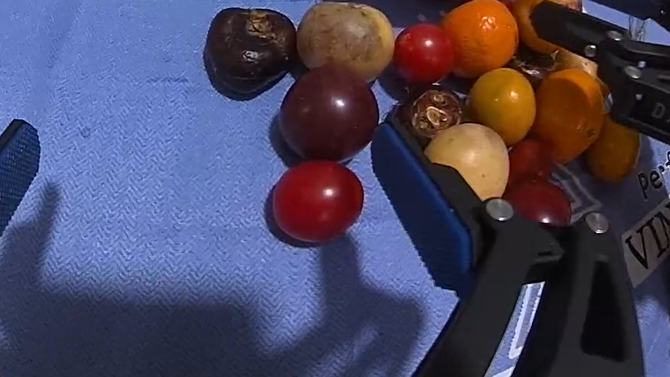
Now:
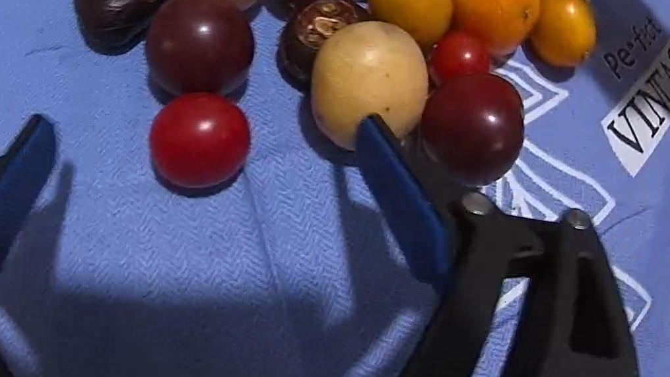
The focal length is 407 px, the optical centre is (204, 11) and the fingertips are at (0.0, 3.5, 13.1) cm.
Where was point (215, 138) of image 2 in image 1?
[336, 205]
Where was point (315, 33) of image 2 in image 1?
[425, 121]
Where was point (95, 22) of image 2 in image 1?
[230, 68]
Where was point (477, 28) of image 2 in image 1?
[550, 138]
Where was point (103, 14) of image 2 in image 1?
[241, 64]
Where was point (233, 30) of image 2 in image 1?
[366, 110]
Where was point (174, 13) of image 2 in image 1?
[315, 83]
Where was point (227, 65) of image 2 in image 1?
[354, 139]
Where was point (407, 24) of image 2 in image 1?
[499, 126]
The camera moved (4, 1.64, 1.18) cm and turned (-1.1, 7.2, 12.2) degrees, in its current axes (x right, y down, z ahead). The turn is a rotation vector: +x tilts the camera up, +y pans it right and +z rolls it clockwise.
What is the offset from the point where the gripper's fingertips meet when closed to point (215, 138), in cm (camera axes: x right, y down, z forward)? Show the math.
In image 1: (336, 205)
Lens distortion: too large to triangulate
Estimated depth ≈ 11.8 cm
Right of the camera = (x - centre x) × depth / focal length = (215 - 204) × 11.8 / 407 = 0.3 cm
Down from the camera = (y - centre y) × depth / focal length = (138 - 11) × 11.8 / 407 = 3.7 cm
Offset = (right, down, depth) - fingertips = (0.3, 3.7, 11.8) - (0.0, 3.5, 13.1) = (0.3, 0.2, -1.3) cm
If I closed now, would that point be between the fingertips? yes
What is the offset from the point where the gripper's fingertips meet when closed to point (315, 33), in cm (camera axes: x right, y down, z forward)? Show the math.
In image 1: (425, 121)
Lens distortion: too large to triangulate
Estimated depth ≈ 15.0 cm
Right of the camera = (x - centre x) × depth / focal length = (315 - 204) × 15.0 / 407 = 4.1 cm
Down from the camera = (y - centre y) × depth / focal length = (33 - 11) × 15.0 / 407 = 0.8 cm
Offset = (right, down, depth) - fingertips = (4.1, 0.8, 15.0) - (0.0, 3.5, 13.1) = (4.1, -2.7, 1.9) cm
If I closed now, would that point be between the fingertips? no
